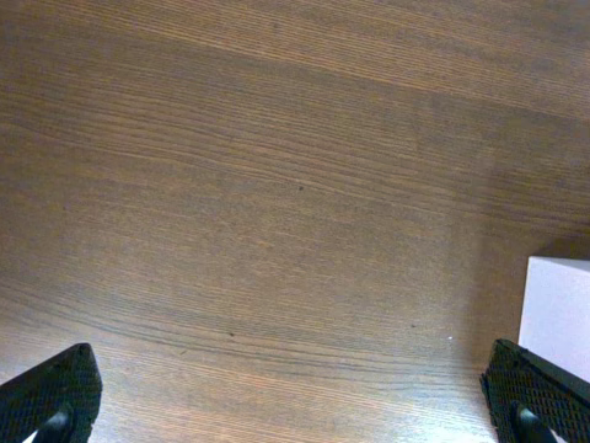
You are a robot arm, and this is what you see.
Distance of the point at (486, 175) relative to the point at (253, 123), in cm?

around 21.1 cm

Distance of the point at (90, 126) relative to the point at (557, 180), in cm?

around 41.8 cm

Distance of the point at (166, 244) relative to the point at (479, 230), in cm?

around 28.1 cm

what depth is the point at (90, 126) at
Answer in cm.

around 35.0 cm

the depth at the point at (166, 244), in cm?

around 35.6 cm

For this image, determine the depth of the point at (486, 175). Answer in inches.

around 13.9 in

